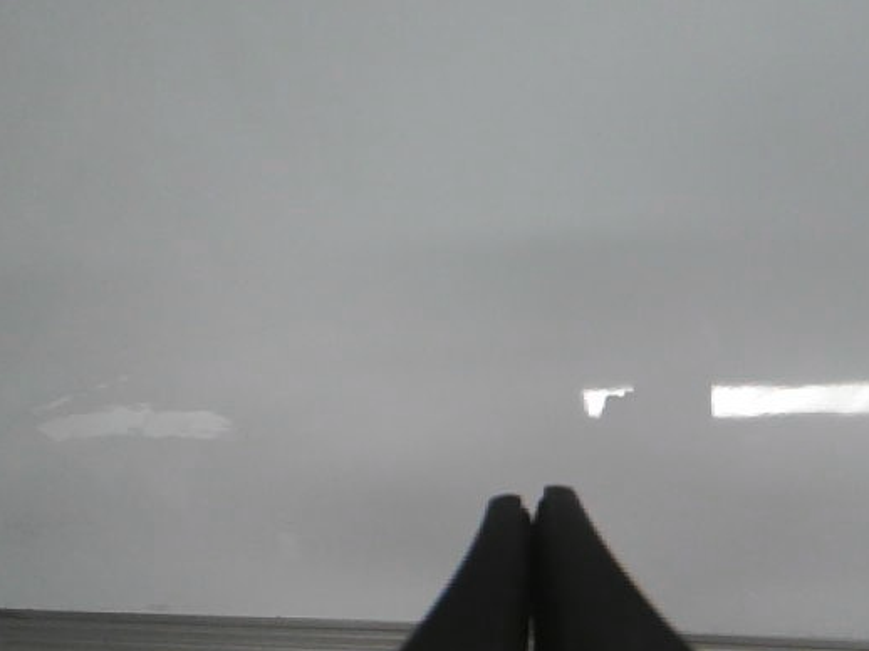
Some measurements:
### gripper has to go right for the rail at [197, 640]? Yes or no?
No.

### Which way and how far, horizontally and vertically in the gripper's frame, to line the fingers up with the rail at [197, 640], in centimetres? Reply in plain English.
The alignment correction needed for the rail at [197, 640] in the tool frame is 10.7 centimetres left and 11.4 centimetres down.

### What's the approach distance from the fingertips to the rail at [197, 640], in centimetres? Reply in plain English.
Measured along the approach axis, the fingertips are short of the rail at [197, 640] by 11.5 centimetres.

